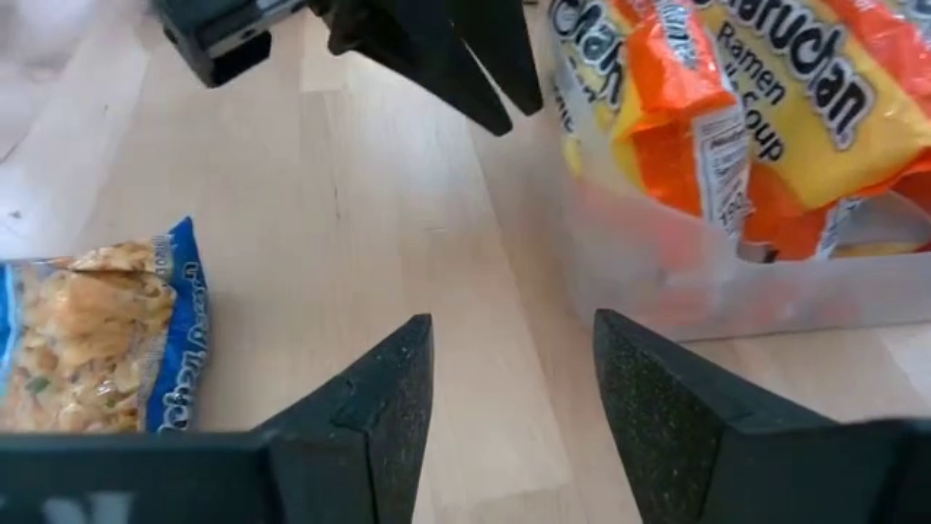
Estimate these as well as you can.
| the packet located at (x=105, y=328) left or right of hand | left |
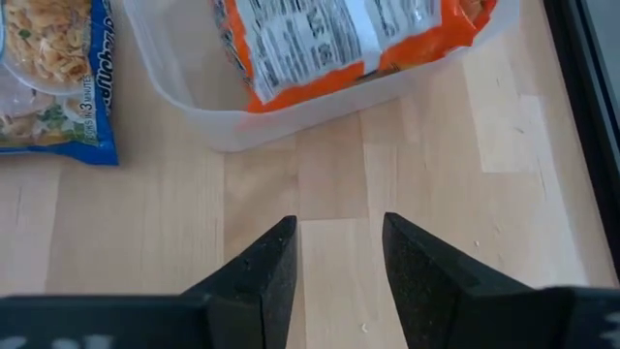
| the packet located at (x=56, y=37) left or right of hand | left |
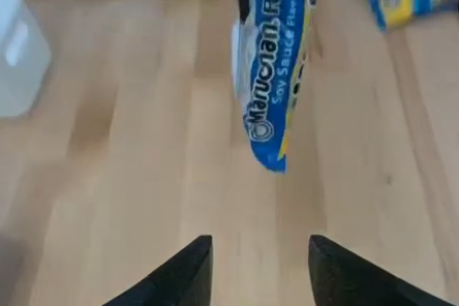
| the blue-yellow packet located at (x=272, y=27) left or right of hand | right |
